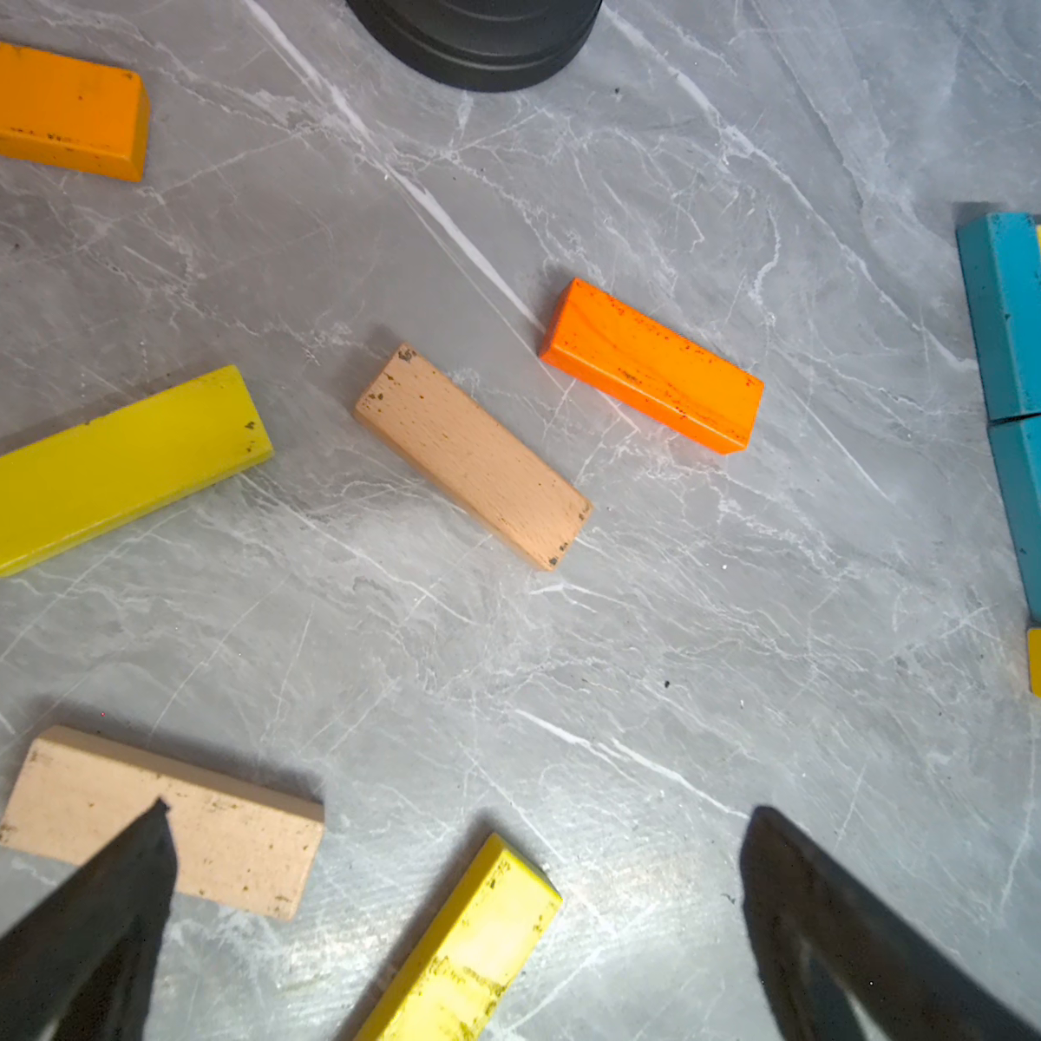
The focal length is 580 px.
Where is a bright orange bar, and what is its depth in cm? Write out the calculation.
Pixel: (652, 366)
Edges: (554, 316), (754, 422)
Apparent span = √((754 − 554)² + (422 − 316)²) = 226 px
Real span ≈ 9.0 cm
Distance = focal length × real span ÷ apparent span = 580 × 9.0 ÷ 226 = 23.1 cm
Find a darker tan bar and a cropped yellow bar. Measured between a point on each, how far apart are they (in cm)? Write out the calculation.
Darker tan bar: at (474, 457), depth ≈ 20.5 cm
Cropped yellow bar: at (461, 939), depth ≈ 19.2 cm
Difference in the image plane ≈ 14.9 cm
Depth difference = 20.5 − 19.2 = 1.3 cm
Total distance = √(difference in the image plane² + depth difference²) = √(14.9² + 1.3²) = 15.0 cm
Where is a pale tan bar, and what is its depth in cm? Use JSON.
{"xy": [243, 846], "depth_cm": 17.9}
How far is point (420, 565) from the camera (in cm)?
21.2
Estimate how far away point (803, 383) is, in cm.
25.7
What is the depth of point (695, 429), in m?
0.232
